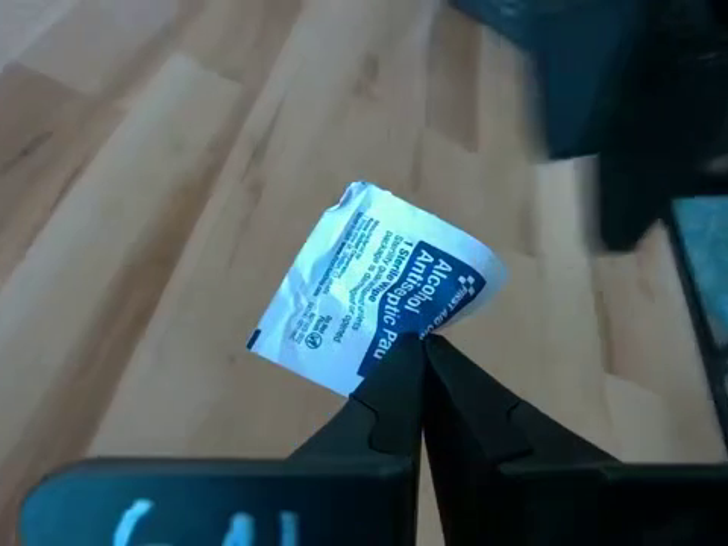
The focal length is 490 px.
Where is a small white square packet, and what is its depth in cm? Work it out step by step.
Location: (372, 288)
Edge pixels: (329, 388), (430, 214)
Apparent span = √((430 - 329)² + (388 - 214)²) = 201 px
Real span ≈ 4.5 cm
Depth = focal length · real span / apparent span = 490 · 4.5 / 201 = 11.0 cm
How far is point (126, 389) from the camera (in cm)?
15.6
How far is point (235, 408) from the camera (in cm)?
16.9
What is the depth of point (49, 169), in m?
0.18
